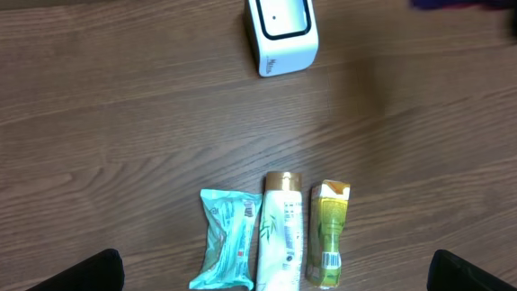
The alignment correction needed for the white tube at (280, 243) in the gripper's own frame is 1.2 centimetres right and 18.2 centimetres down.
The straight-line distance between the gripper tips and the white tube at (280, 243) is 28.3 centimetres.
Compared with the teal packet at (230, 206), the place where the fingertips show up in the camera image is lower.
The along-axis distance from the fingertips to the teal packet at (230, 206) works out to 24.9 centimetres.
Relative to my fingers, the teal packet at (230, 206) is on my left.
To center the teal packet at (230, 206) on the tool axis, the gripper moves 5.3 centimetres left and 14.8 centimetres down.
